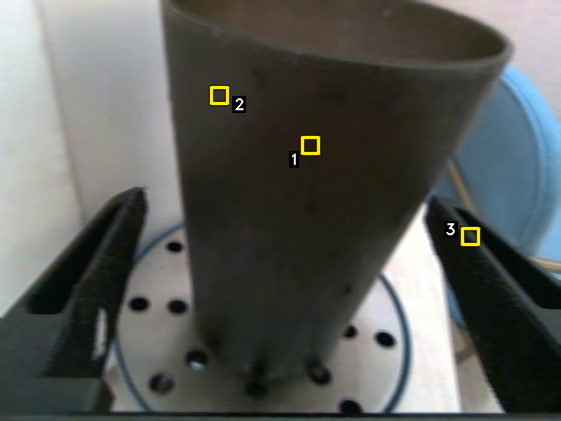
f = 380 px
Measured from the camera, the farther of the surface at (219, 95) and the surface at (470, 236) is the surface at (470, 236).
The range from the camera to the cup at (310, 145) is 73 mm.
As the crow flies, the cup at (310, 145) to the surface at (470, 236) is 63 mm.
